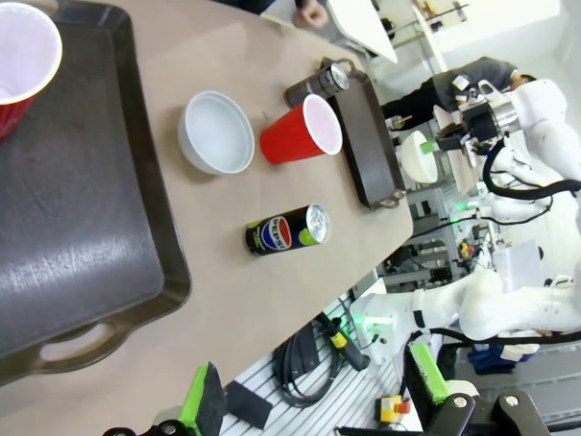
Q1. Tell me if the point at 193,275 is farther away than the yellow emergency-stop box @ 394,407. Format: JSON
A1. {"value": false}

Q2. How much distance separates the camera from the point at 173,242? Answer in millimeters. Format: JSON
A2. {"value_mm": 385}

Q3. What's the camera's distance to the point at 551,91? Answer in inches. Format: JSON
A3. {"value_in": 20.0}

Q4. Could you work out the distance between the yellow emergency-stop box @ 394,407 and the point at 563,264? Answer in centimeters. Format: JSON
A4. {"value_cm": 469.1}

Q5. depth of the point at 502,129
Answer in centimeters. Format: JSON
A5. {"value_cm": 58.2}

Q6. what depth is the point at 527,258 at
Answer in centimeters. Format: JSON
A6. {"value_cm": 261.6}

